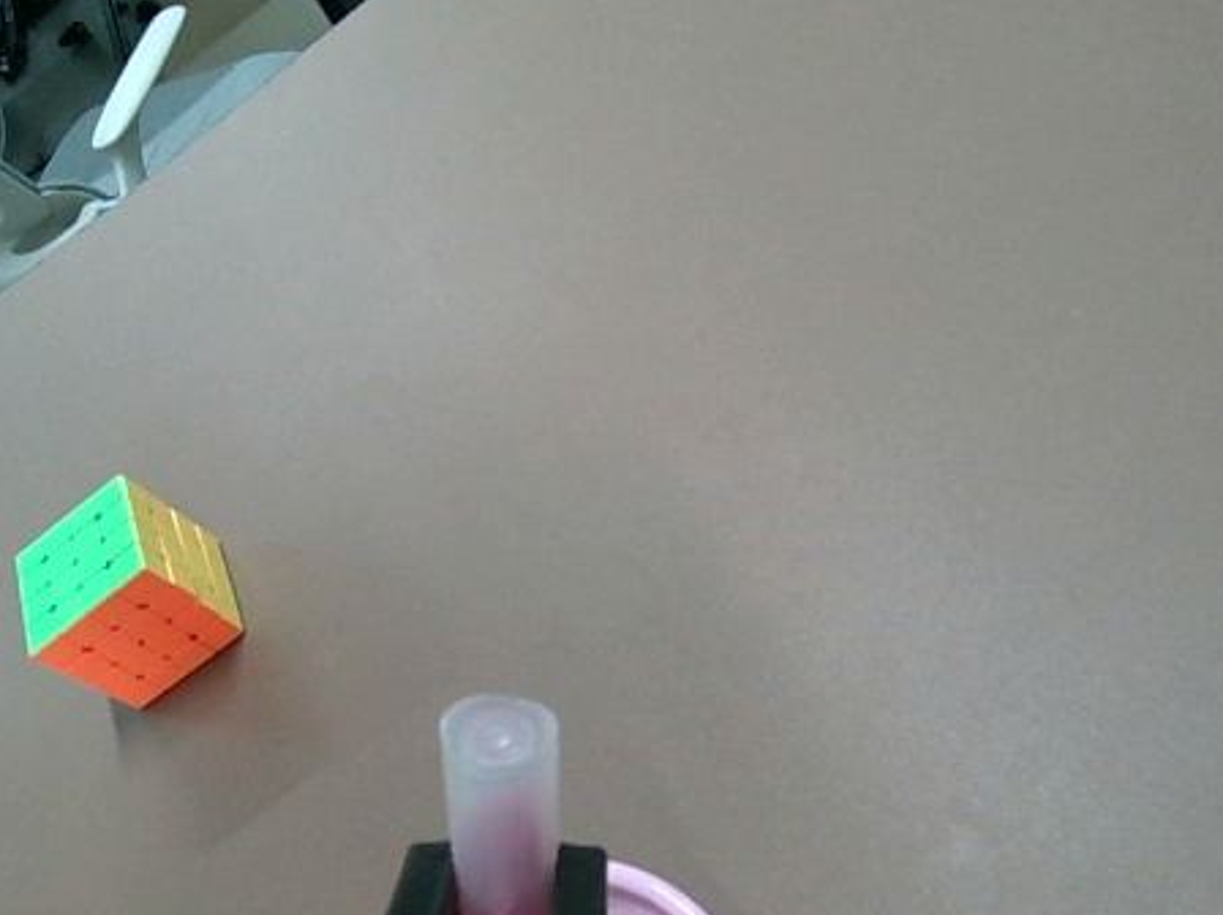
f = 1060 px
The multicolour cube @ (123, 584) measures 8.8cm across.
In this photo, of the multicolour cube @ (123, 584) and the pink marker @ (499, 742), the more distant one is the multicolour cube.
